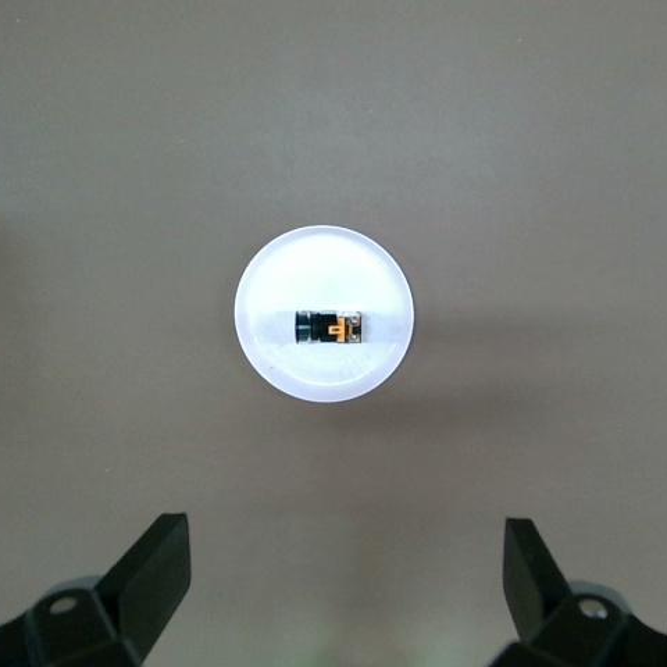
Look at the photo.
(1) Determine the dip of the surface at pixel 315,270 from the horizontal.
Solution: around 1°
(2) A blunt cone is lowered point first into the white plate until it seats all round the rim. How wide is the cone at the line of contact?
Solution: around 17.5 cm
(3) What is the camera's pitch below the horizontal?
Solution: around 77°
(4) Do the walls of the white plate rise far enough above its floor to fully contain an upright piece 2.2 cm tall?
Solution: nope
